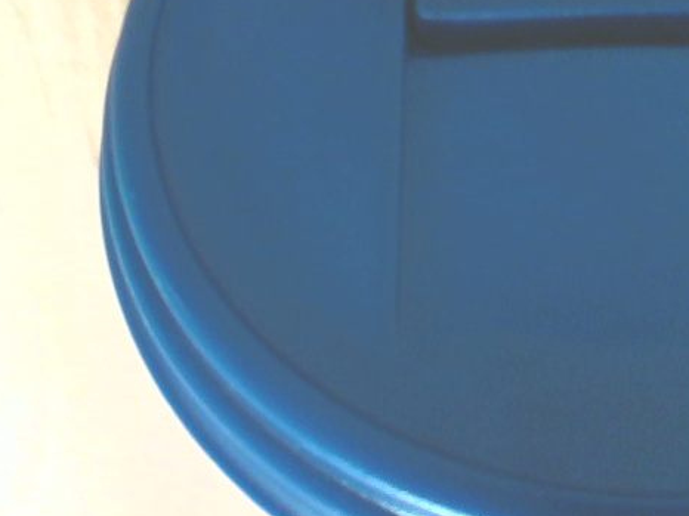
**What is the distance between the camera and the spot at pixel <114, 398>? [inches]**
about 15.8 inches

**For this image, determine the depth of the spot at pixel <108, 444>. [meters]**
about 0.416 meters

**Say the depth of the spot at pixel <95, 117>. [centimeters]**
about 33.2 centimeters

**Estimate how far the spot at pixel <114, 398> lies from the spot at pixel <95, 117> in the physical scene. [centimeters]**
about 13.4 centimeters

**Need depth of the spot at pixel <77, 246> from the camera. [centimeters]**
about 35.9 centimeters

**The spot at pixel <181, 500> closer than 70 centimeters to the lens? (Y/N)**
Y

